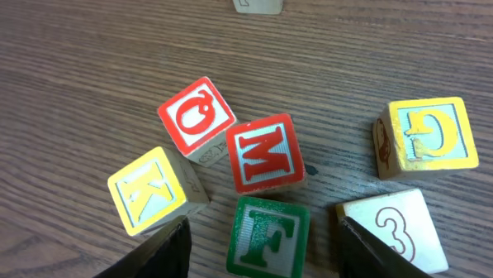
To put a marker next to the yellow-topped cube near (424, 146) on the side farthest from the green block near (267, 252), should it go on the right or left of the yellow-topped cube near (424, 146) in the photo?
right
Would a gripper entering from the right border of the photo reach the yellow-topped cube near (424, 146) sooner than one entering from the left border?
yes
